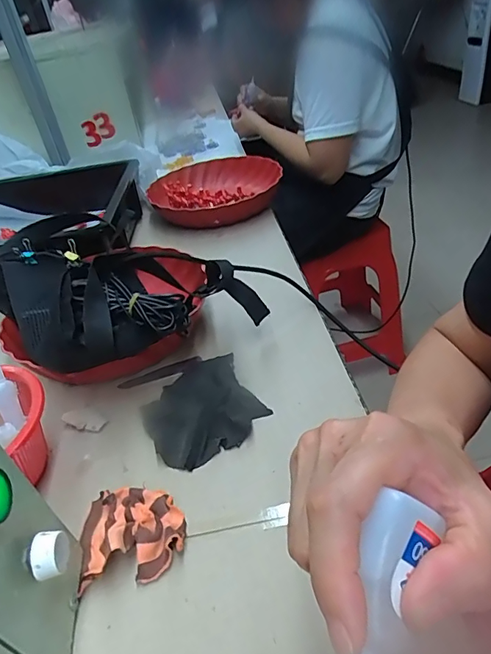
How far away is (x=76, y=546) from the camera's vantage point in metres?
0.338

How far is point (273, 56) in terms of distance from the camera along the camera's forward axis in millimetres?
1095

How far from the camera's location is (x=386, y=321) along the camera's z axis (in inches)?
50.79

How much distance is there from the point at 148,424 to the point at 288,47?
1071mm

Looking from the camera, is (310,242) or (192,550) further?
(310,242)

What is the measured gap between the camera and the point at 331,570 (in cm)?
14.4

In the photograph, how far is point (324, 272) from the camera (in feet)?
3.923

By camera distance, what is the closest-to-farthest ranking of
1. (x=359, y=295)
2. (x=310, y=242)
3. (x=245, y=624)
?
(x=245, y=624) → (x=310, y=242) → (x=359, y=295)

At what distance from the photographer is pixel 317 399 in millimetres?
437

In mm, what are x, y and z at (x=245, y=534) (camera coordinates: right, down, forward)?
(0, 155, 338)

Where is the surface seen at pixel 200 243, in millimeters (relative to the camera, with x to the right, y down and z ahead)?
(-72, -133, 723)

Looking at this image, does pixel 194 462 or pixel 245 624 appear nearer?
pixel 245 624

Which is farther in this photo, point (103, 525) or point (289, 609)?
point (103, 525)

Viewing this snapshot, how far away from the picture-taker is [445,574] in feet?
0.485

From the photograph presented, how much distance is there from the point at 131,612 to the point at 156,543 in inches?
1.74

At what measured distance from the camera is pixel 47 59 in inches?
31.67

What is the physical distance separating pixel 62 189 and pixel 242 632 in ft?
2.769

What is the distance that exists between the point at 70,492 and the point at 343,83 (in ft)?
2.783

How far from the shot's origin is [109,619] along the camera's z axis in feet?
1.000

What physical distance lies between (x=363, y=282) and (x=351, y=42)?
2.847 feet

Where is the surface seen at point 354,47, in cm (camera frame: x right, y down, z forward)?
(20.9, -53.5, 86.5)

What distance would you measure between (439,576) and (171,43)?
1314mm

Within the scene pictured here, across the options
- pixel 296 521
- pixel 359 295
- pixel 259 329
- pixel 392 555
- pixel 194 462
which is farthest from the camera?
pixel 359 295
